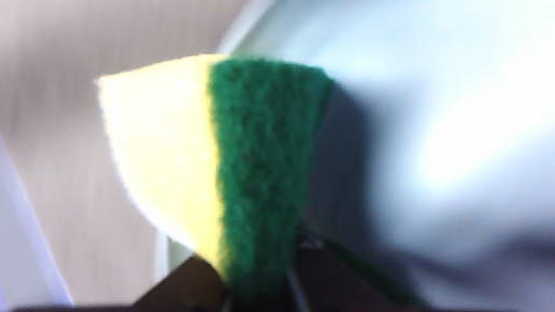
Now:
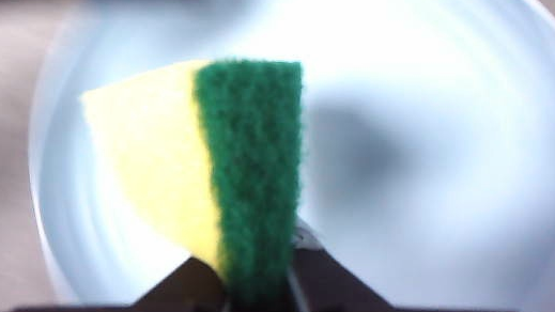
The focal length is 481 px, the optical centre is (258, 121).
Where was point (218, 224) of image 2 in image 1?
moved
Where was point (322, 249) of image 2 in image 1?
on the gripper
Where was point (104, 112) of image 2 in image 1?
moved
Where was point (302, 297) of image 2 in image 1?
on the gripper
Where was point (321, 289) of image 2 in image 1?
on the gripper
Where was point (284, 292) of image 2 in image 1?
on the gripper
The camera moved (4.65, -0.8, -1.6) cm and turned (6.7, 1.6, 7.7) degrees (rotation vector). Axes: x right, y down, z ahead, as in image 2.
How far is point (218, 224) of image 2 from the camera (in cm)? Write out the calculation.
Same point in image 1: it moved, so can't triangulate
Estimated depth: about 8.9 cm
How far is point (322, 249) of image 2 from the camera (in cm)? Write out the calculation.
Same point in image 1: it moves with the camera, so can't triangulate
Estimated depth: about 10.2 cm
